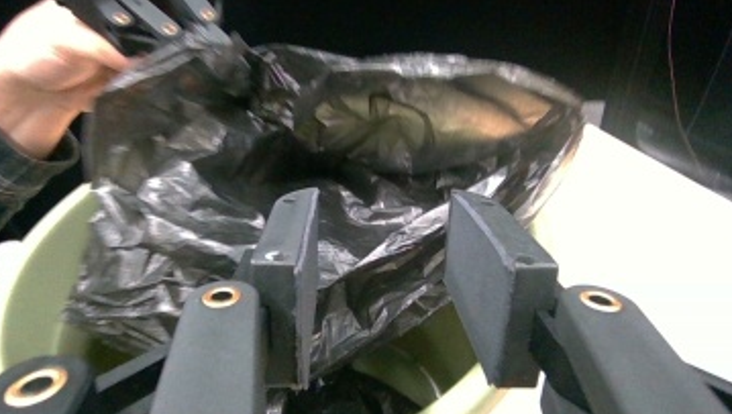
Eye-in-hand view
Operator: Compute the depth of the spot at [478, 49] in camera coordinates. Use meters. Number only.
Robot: 1.33
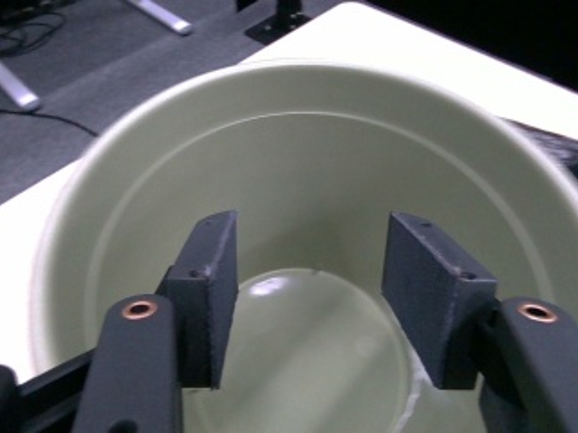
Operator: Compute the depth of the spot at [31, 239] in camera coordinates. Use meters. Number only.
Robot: 0.37
